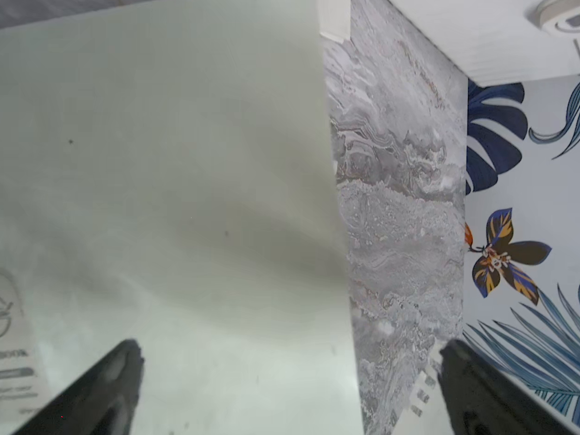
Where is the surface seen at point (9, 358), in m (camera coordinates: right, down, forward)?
(-0.121, 0.056, 0.143)

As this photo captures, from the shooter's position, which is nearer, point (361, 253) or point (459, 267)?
point (361, 253)

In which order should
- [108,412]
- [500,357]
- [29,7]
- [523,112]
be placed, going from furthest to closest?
[500,357] → [523,112] → [29,7] → [108,412]

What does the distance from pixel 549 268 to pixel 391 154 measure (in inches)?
12.70

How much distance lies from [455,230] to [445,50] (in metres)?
0.23

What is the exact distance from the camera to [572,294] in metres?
0.43

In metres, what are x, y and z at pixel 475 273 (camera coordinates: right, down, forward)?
(0.310, 0.085, 0.527)

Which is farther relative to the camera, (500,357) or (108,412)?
(500,357)

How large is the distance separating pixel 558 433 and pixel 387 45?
0.31 m

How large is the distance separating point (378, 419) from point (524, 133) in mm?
423

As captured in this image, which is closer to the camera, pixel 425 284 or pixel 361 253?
pixel 361 253

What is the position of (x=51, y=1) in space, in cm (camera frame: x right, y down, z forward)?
(-10.9, -9.2, 13.4)

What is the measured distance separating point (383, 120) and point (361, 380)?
23.9cm

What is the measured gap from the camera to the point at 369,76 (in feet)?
0.94

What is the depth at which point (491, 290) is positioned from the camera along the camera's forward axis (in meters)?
0.51

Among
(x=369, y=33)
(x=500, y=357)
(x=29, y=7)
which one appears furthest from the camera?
(x=500, y=357)

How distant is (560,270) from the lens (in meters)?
0.44

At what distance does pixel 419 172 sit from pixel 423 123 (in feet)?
0.18

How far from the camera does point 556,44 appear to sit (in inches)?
11.92

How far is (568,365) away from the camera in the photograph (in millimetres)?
446

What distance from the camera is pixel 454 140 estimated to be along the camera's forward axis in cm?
41.7

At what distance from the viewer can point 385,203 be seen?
0.32 meters

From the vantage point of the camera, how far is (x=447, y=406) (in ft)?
0.34
